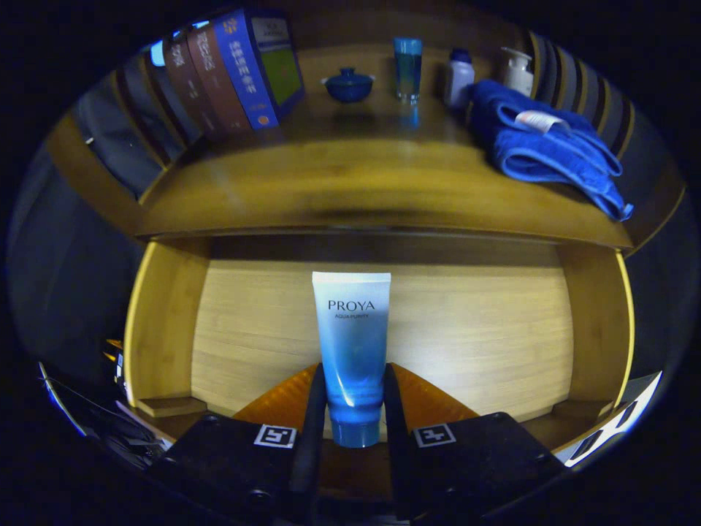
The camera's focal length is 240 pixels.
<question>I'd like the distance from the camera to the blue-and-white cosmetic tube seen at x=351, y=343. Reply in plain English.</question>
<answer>Relative to the camera, the blue-and-white cosmetic tube seen at x=351, y=343 sits at a depth of 120 millimetres.</answer>
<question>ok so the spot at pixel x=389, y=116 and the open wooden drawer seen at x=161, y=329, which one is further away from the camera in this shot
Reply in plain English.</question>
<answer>Of the spot at pixel x=389, y=116 and the open wooden drawer seen at x=161, y=329, the one farther from the camera is the spot at pixel x=389, y=116.</answer>
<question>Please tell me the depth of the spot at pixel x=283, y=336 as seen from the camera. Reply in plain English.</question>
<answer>The spot at pixel x=283, y=336 has a depth from the camera of 241 millimetres.</answer>
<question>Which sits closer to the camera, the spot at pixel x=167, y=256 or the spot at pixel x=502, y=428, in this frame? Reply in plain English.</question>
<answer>Comparing how far the spot at pixel x=167, y=256 and the spot at pixel x=502, y=428 are from the camera, the nearer is the spot at pixel x=502, y=428.</answer>
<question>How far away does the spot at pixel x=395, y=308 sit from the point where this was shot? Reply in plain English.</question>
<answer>The spot at pixel x=395, y=308 sits 240 millimetres from the camera.</answer>
